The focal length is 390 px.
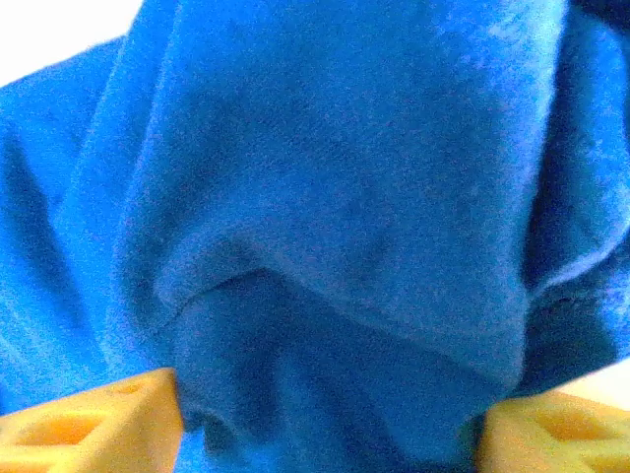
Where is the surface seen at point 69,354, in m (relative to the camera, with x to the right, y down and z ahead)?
(-0.075, 0.035, 0.117)

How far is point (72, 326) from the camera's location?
4.54 inches

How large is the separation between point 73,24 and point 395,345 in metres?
0.128

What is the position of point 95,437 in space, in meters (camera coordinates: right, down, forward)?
(-0.035, 0.031, 0.061)

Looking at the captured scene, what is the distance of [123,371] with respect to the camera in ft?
0.362

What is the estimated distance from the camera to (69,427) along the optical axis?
0.071 meters

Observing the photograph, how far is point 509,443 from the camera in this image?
0.222 feet

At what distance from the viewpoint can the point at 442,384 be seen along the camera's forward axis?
0.071 metres

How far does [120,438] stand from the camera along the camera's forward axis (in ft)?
0.210

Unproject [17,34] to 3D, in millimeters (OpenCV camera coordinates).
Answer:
(-97, -67, 125)

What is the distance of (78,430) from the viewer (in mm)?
71

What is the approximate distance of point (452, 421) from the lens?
72 mm

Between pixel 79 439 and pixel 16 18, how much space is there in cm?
13.1

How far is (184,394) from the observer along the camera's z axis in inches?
3.68
